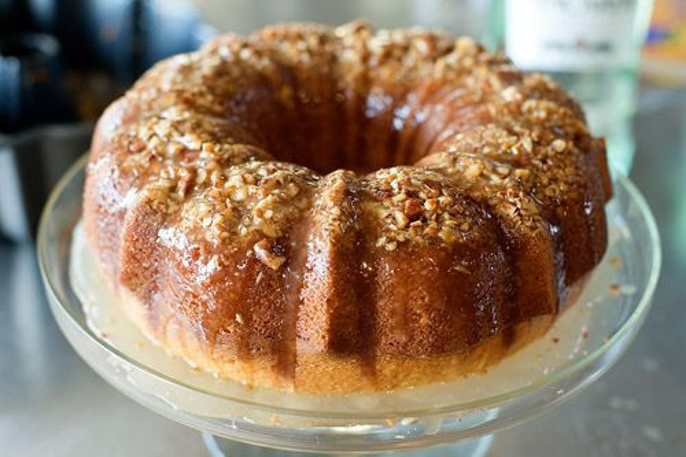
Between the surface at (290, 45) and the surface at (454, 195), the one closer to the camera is the surface at (454, 195).
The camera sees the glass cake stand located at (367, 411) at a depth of 59.2 cm.
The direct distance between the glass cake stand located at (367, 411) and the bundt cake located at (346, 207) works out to 9.3 cm.
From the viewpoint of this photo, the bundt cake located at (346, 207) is 59.4 cm away.
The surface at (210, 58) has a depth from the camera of 72.0 cm.
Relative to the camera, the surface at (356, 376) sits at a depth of 60.2 cm.
